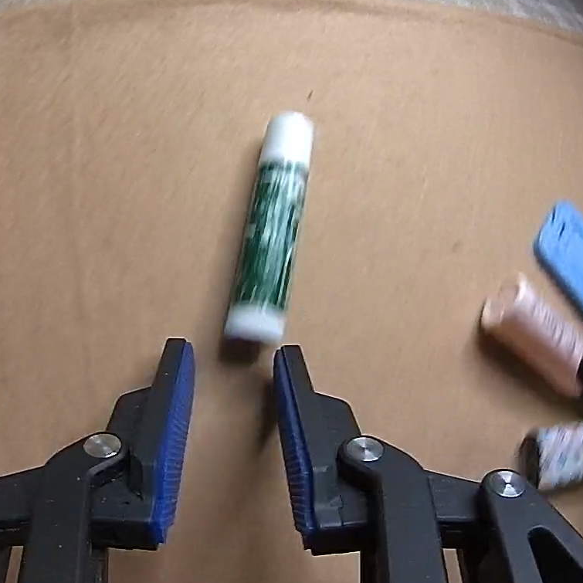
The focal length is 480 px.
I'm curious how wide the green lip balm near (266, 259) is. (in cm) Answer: Approx. 1.4 centimeters.
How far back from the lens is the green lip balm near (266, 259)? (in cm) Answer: Approx. 12.6 centimeters.
